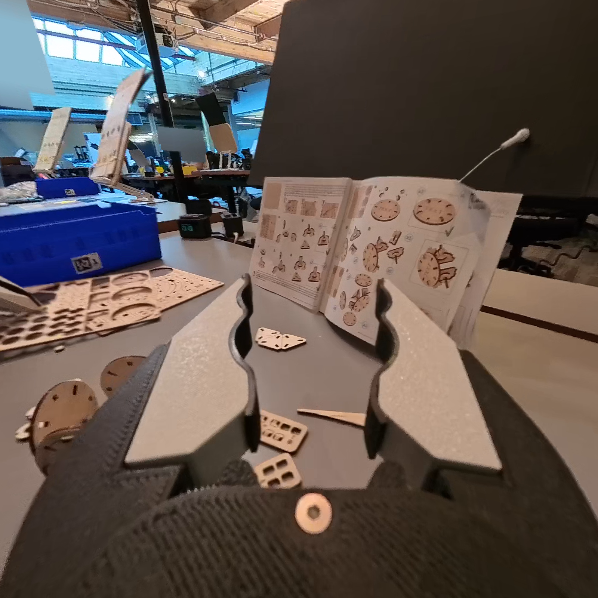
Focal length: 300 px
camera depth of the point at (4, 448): 23 centimetres.
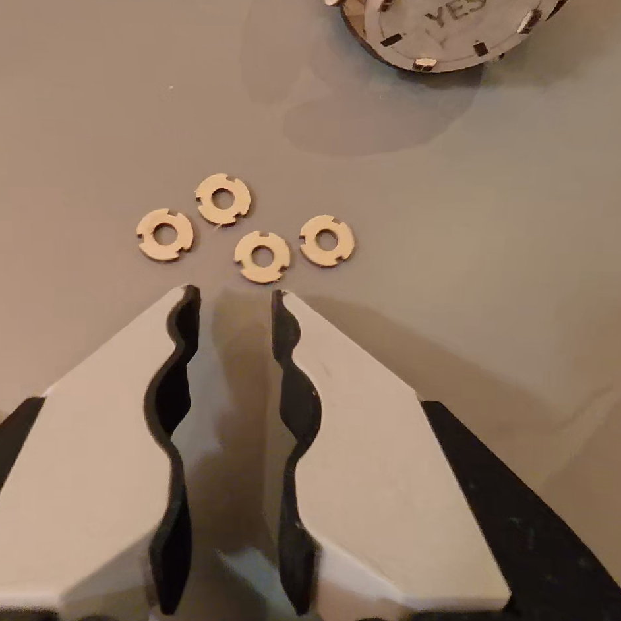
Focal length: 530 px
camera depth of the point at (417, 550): 7 centimetres.
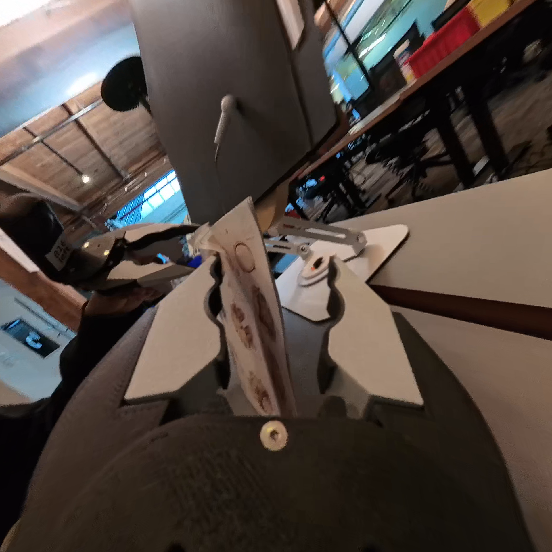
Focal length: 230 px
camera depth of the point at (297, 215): 363 centimetres.
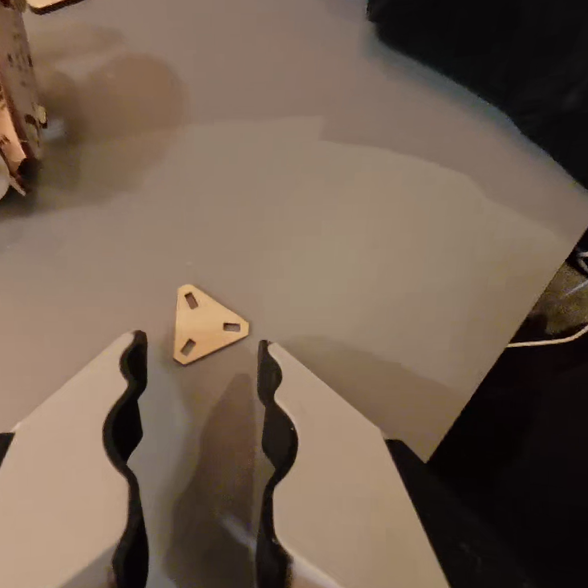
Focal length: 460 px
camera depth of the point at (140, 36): 21 centimetres.
